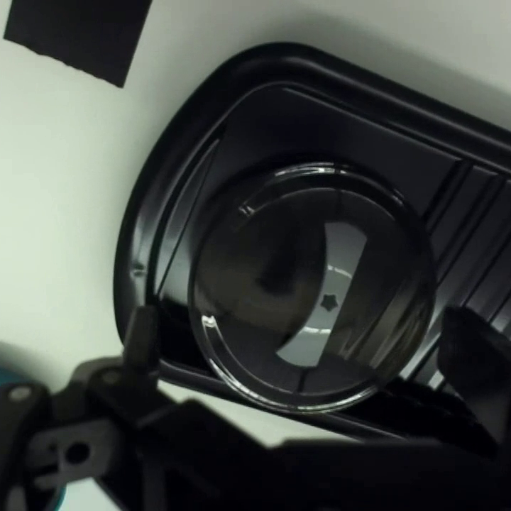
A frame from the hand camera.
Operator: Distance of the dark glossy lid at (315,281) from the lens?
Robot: about 8.9 in
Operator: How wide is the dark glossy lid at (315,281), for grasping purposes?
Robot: about 4.2 in
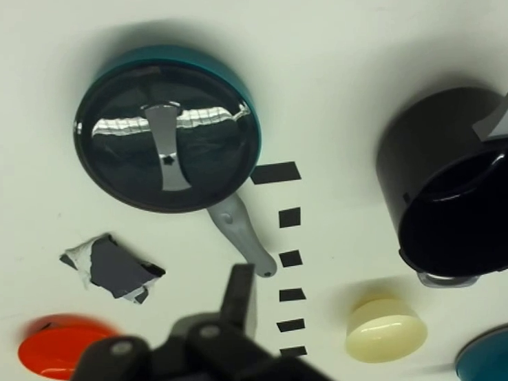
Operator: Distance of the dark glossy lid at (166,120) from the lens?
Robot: about 12.1 in
